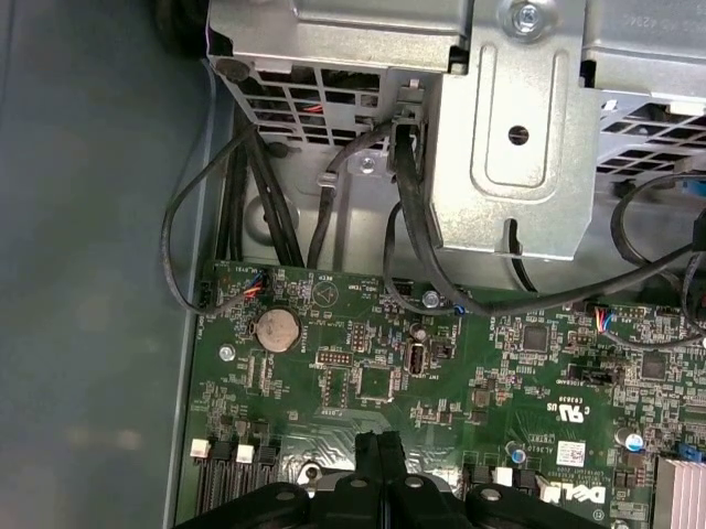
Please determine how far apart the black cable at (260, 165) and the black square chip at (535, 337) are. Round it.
6 inches

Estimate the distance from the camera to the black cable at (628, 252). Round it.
8 inches

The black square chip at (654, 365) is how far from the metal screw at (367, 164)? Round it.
7 inches

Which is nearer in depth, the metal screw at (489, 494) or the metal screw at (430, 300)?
The metal screw at (489, 494)

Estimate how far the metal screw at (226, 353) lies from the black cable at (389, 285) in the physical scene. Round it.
3 inches

